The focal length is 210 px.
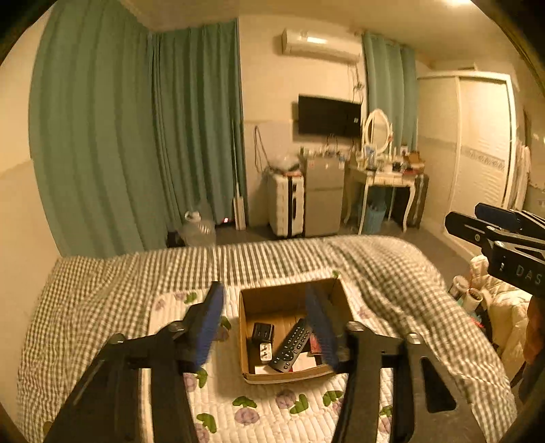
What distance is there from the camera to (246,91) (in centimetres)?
177.6

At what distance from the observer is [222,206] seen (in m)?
2.32

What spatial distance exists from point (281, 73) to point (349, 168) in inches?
49.94

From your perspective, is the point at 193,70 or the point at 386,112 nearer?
the point at 193,70

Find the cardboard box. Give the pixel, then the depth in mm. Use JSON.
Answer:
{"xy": [293, 331], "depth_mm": 424}

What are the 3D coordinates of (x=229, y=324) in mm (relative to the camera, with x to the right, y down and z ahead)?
(-83, 216, 462)

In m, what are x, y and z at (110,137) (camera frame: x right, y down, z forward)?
(-1.017, -0.639, 0.999)

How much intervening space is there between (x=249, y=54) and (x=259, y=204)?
1.71 m

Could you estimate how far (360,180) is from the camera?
6.277ft

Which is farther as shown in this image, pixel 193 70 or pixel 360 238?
pixel 193 70

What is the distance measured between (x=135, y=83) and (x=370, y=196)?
2696 mm

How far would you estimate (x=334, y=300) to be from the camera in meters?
0.45

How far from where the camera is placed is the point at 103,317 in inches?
15.04

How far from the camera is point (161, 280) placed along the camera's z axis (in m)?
0.55

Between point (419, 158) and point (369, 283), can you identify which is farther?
point (419, 158)

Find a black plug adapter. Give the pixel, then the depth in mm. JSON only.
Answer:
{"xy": [263, 336], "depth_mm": 380}

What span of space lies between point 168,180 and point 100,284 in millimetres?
1774

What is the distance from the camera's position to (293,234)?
2.06 meters

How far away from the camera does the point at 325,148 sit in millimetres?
2021
